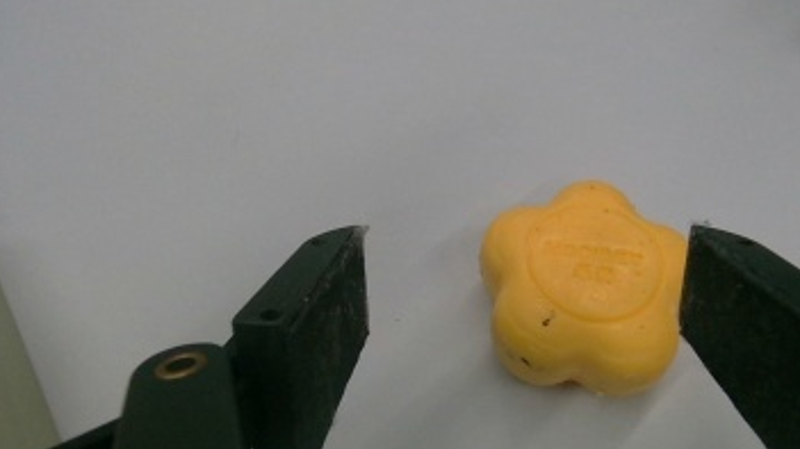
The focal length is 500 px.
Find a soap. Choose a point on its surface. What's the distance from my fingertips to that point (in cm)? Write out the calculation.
Where the fingertips would meet: at (514, 263), depth ~ 11.4 cm
Soap: at (582, 288), depth ~ 13.4 cm
Forward = object depth - fingertip depth = 13.4 - 11.4 = 2.0 cm
Right of the fingertips ~ 2.0 cm
Down from the fingertips ~ 0.8 cm
Straight-line distance = sqrt(forward**2 + right**2 + down**2) = sqrt(2.0**2 + 2.0**2 + 0.8**2) = 2.9 cm
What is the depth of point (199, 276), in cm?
17.5
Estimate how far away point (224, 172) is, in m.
0.201
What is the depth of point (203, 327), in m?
0.165
